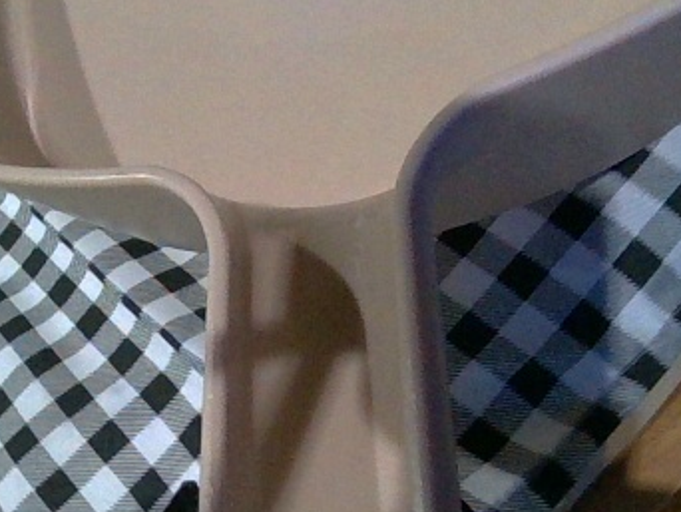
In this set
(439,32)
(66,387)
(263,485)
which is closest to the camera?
(263,485)

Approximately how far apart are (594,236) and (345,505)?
5.81 inches

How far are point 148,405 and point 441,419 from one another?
0.524 feet

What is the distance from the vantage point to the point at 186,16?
217 mm

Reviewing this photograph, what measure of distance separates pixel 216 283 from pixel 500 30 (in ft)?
0.367

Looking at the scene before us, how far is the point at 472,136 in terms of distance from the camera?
10.7cm

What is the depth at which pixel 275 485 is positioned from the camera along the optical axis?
9.3 centimetres

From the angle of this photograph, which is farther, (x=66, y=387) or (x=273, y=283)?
(x=66, y=387)

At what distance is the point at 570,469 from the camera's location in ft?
0.656

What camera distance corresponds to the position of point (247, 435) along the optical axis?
94mm

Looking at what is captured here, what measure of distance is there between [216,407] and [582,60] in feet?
0.195

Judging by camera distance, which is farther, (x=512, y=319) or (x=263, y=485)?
(x=512, y=319)

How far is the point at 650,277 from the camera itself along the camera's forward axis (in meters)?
0.216

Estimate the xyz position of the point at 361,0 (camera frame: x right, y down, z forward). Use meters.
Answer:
(0.004, -0.061, 0.200)

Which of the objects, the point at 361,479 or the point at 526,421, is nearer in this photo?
the point at 361,479

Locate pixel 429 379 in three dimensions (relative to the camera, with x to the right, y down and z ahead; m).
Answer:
(0.010, 0.014, 0.088)

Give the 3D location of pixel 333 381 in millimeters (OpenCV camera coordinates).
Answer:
(-1, 16, 101)

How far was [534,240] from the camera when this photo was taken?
8.78 inches

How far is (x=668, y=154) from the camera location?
223 mm

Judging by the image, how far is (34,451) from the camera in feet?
0.744

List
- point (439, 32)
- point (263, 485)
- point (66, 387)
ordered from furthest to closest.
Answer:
point (66, 387) > point (439, 32) > point (263, 485)

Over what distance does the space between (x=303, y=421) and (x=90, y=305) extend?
0.177 m

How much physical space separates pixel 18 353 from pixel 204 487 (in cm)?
18.9
